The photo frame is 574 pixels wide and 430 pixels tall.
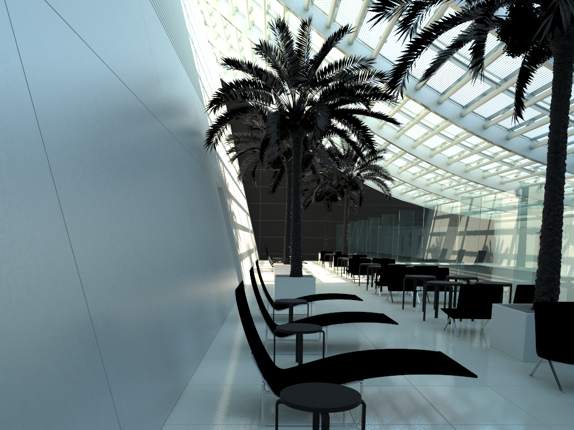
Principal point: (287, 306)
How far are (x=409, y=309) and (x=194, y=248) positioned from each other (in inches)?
225

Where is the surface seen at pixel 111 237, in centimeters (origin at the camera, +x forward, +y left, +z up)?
(378, 136, 53)

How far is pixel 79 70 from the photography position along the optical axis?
3880 mm

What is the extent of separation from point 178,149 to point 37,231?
6.01 metres

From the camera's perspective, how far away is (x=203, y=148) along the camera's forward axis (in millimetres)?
12308

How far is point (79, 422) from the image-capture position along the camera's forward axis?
2614 millimetres

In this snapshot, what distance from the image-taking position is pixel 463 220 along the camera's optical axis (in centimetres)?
1183

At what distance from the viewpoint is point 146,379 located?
3905mm

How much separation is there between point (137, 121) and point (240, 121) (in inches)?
1265

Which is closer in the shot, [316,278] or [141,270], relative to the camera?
[141,270]

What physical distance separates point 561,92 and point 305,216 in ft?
99.8

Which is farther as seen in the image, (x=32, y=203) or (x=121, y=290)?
(x=121, y=290)

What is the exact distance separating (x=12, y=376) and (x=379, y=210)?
3632 cm

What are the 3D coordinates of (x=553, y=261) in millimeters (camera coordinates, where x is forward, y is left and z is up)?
(6728, -3670, 608)

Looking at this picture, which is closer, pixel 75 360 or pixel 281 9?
pixel 75 360

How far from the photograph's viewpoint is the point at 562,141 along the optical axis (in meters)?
6.58

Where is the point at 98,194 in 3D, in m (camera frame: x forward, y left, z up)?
(3.71, 1.43, 0.84)

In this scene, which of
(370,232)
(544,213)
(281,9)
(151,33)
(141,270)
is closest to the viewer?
(141,270)

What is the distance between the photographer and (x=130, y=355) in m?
3.64

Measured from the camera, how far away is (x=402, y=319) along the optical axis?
386 inches

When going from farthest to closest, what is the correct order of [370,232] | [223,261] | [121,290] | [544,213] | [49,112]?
[370,232]
[223,261]
[544,213]
[121,290]
[49,112]

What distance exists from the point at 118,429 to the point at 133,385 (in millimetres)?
500

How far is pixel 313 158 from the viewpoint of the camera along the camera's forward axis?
17759 millimetres
